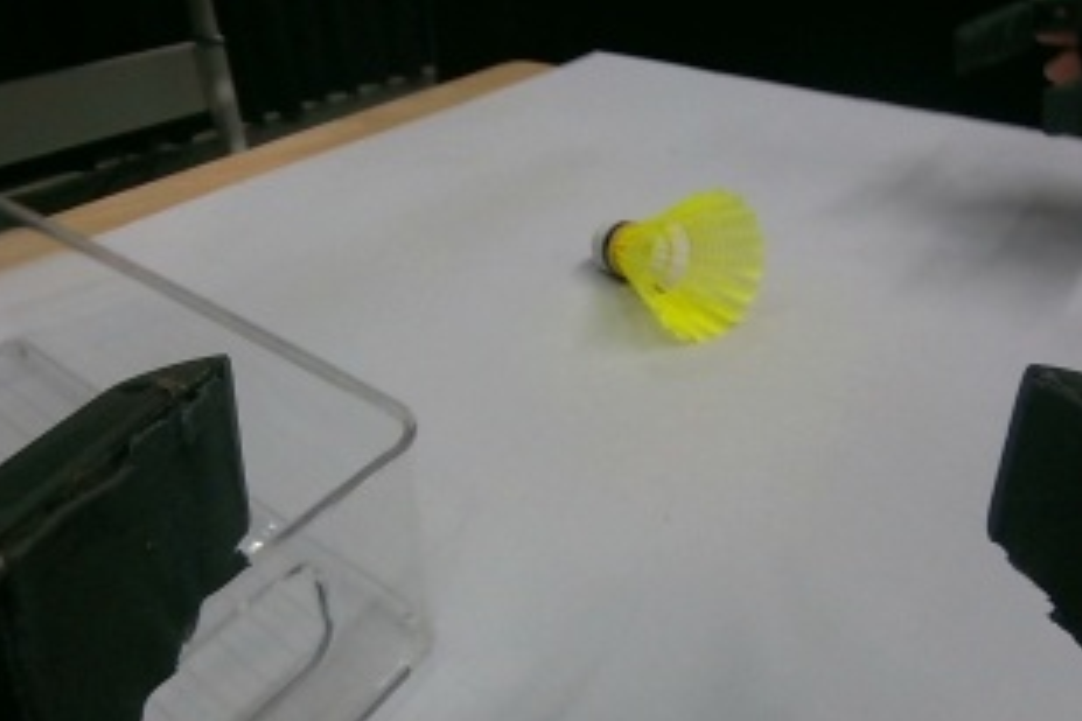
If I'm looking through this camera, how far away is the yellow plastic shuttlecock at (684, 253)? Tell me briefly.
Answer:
Close to 346 mm.
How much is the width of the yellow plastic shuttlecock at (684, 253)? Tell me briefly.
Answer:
About 59 mm.
